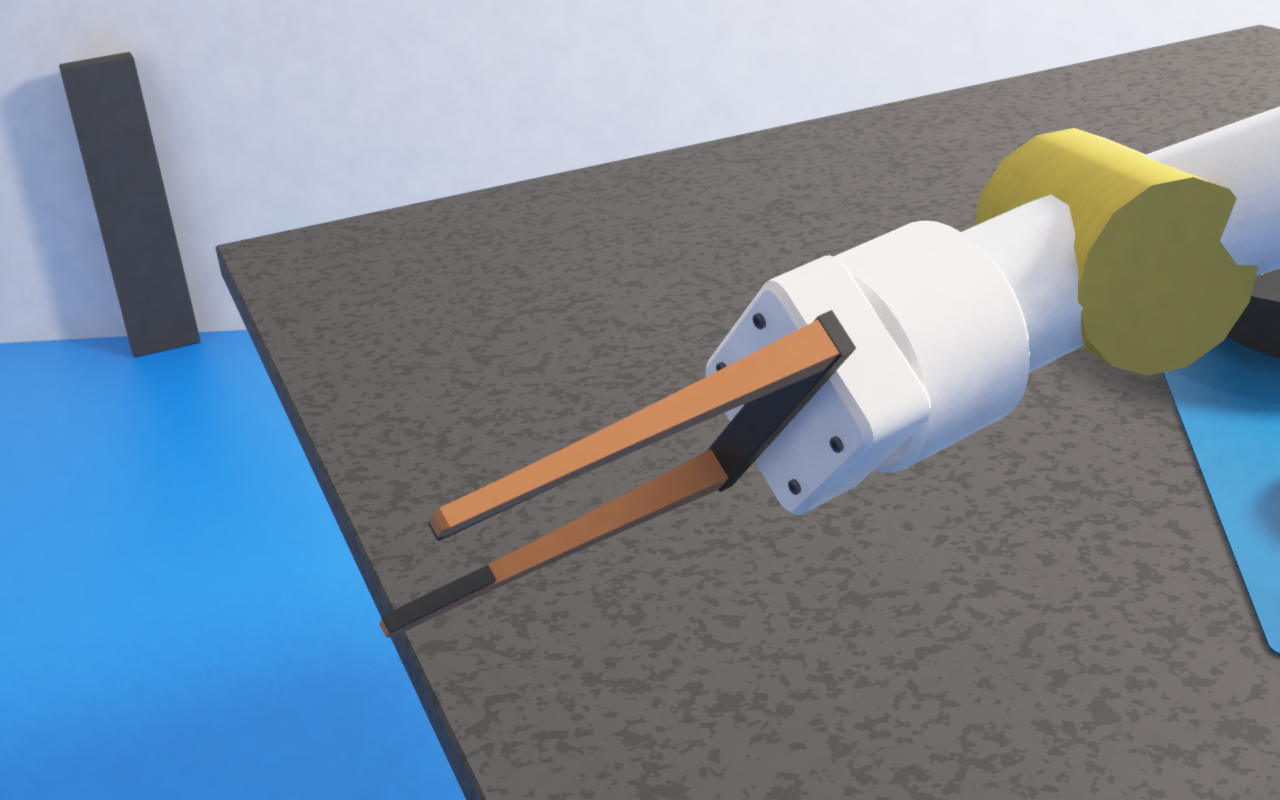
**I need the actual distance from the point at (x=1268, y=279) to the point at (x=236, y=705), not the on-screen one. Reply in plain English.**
173.8 cm

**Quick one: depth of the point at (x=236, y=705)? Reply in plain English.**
Depth: 239.9 cm.

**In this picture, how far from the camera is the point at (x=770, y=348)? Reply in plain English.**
Maybe 45.3 cm.

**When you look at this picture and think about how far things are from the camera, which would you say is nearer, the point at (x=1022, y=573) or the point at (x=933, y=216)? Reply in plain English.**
The point at (x=1022, y=573) sits closer.

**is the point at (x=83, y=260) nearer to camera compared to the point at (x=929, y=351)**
No

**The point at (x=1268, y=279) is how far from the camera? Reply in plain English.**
105.1 cm or so.

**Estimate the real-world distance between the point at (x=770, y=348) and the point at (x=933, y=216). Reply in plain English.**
83.0 cm

